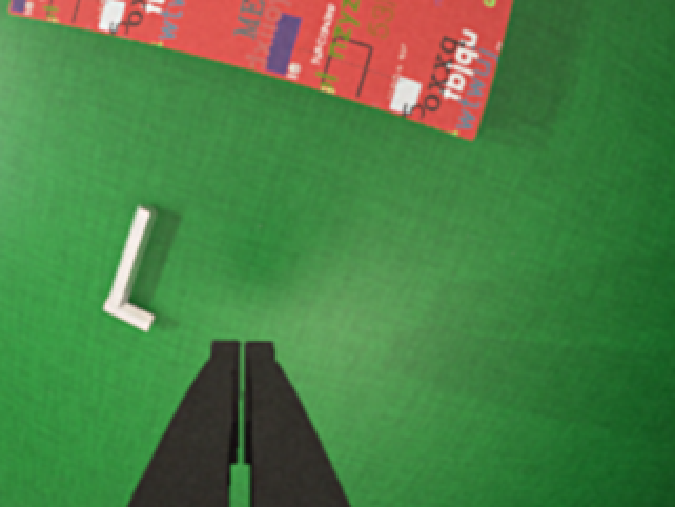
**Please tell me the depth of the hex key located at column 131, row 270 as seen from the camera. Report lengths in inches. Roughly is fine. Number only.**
7

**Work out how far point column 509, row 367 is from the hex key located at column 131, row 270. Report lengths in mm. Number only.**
175

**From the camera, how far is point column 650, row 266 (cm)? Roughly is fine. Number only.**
19

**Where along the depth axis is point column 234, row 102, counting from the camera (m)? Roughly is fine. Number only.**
0.16

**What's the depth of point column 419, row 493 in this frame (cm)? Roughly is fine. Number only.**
23

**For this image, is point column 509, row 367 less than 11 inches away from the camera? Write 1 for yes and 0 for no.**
1

